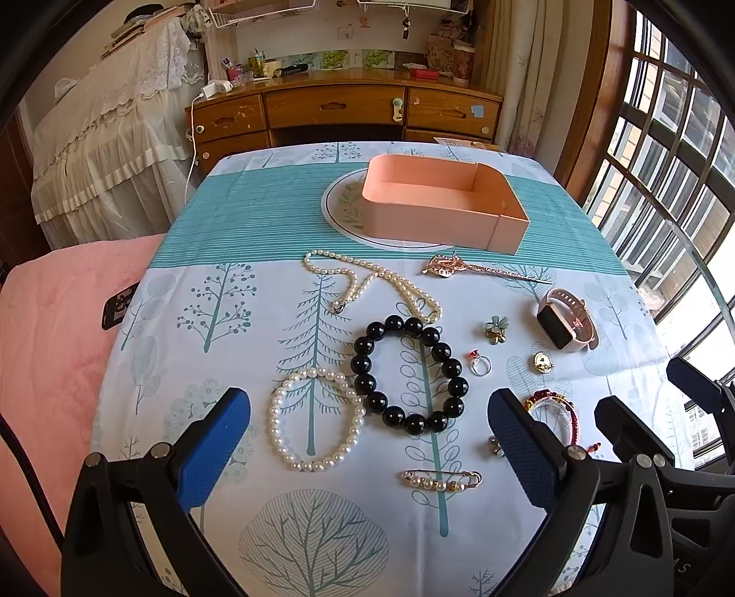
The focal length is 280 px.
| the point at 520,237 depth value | 10 in |
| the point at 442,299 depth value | 10 in |
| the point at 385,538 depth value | 5 in |
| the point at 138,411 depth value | 7 in |
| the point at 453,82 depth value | 30 in |
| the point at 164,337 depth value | 9 in |
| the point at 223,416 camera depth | 3 in |
